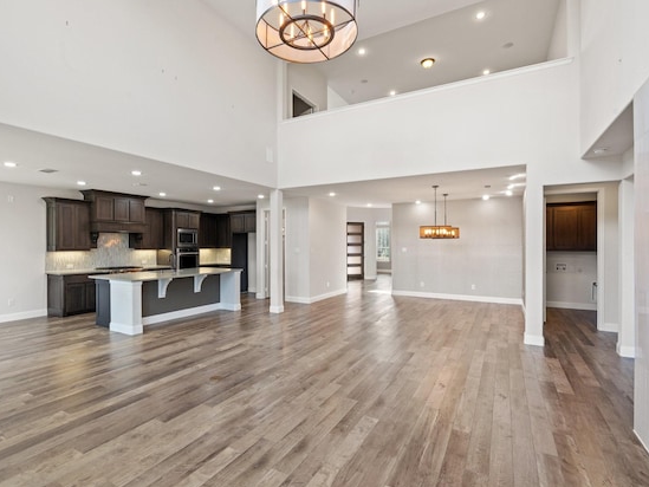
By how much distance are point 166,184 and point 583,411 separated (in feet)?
22.6

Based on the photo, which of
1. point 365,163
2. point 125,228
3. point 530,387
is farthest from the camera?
point 125,228

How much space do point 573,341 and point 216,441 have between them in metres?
5.20

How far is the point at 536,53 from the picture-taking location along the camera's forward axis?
754 cm

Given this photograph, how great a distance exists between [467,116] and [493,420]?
14.2 ft

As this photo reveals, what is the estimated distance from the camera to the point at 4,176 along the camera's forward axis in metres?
5.68

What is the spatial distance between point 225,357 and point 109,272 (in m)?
4.79

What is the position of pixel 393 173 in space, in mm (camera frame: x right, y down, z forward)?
(1162, -1205, 5960)

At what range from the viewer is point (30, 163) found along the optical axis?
4684mm

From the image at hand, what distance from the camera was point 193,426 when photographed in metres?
2.65

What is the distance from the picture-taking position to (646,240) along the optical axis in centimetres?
250

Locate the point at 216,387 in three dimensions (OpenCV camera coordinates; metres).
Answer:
(-1.07, 1.42, 3.37)

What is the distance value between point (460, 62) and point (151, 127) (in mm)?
6814

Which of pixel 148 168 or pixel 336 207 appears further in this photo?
pixel 336 207

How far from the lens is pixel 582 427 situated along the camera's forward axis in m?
2.77

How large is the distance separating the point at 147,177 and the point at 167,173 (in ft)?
2.20

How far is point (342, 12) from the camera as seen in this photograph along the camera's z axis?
11.2 ft

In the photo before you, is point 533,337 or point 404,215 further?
point 404,215

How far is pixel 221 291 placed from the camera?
7.45 m

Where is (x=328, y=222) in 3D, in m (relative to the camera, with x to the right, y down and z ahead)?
(0.08, -0.56, 9.28)

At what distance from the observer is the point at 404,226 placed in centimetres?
943

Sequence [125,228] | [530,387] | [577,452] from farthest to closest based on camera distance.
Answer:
[125,228], [530,387], [577,452]
